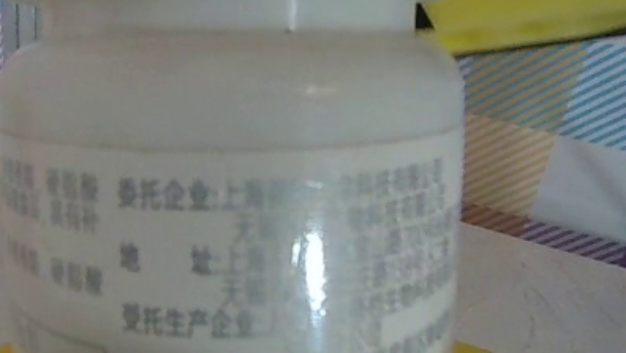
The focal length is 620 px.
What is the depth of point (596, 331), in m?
0.427
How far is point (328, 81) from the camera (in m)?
0.048
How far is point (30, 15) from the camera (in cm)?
68.4
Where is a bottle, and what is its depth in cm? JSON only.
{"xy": [233, 124], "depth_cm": 4.7}
